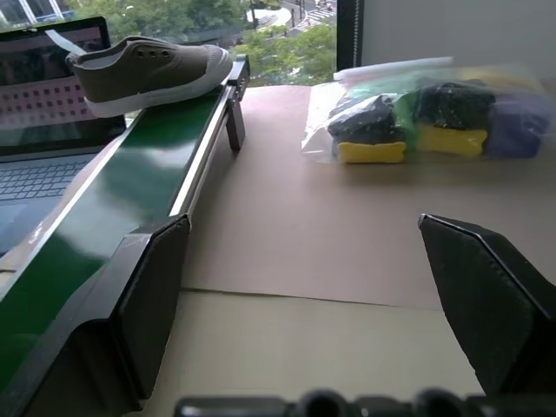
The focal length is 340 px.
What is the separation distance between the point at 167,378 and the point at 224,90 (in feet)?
0.987

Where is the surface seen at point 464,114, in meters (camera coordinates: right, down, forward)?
(0.183, -0.094, 0.334)

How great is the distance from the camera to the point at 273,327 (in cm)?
23.5

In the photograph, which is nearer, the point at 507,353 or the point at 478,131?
the point at 507,353

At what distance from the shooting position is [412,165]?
0.367 meters

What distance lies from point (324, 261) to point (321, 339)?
0.221 ft

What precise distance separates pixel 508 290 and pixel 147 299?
0.072 metres

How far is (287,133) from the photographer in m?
0.437

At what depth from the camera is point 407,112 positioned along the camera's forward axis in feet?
1.134

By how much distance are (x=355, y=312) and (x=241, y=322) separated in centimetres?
8.0

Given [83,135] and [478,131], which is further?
[83,135]

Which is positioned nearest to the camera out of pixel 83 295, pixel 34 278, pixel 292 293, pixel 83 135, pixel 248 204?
pixel 83 295

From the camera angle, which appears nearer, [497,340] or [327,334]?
[497,340]

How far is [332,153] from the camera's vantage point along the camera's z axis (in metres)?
0.372

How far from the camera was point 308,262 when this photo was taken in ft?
0.904

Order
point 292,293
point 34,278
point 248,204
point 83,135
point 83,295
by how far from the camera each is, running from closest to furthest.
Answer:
point 83,295 → point 34,278 → point 292,293 → point 248,204 → point 83,135

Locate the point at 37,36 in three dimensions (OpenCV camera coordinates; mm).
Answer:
(-404, -291, 566)

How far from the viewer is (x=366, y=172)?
365mm

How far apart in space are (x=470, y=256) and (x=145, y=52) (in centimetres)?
36.1

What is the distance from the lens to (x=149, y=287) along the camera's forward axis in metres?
0.071

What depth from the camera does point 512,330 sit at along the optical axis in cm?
6.5

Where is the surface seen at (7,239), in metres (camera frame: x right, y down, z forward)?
(-0.317, 0.035, 0.394)

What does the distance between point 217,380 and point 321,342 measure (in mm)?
70
